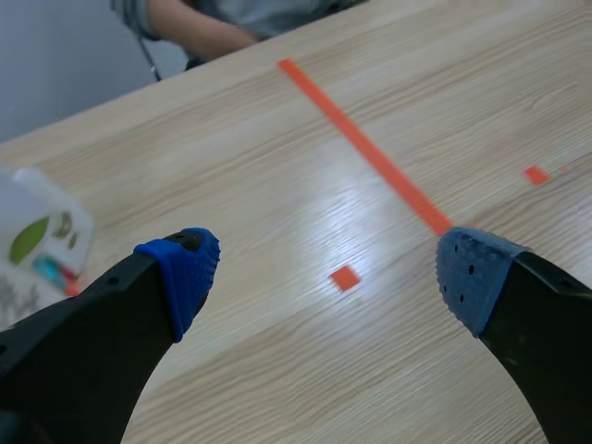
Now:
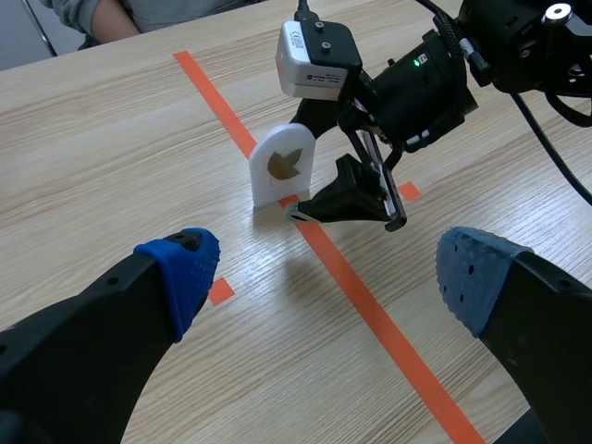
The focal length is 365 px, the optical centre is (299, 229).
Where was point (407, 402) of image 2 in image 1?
hidden
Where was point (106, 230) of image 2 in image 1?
[233, 223]
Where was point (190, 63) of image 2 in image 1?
[293, 68]
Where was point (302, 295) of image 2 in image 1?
[431, 281]
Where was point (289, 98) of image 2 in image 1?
[393, 92]
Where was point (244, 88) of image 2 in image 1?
[347, 86]
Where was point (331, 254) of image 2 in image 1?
hidden
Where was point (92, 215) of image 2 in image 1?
[218, 209]
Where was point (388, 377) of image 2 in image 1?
hidden
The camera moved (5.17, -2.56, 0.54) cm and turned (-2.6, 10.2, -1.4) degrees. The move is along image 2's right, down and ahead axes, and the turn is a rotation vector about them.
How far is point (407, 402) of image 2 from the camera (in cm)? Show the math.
In image 1: hidden, so can't triangulate
Depth ≈ 27.5 cm
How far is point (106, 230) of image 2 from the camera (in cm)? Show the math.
In image 1: (233, 223)
Lens distortion: small
With the camera's turn undone = (233, 223) rotated by (2.6, -10.2, 1.4) degrees = (163, 203)
Shift in x = 163 - 106 = 57 px
Pixels from centre = 163 - 299 = -136 px
Depth = (focal length × move right - pixels from centre × move ahead) / shift = (365 × 5.17 - (-136) × 0.54) / 57 = (1887.05 - (-73.44)) / 57 = 1960.49 / 57 = 34.4 cm
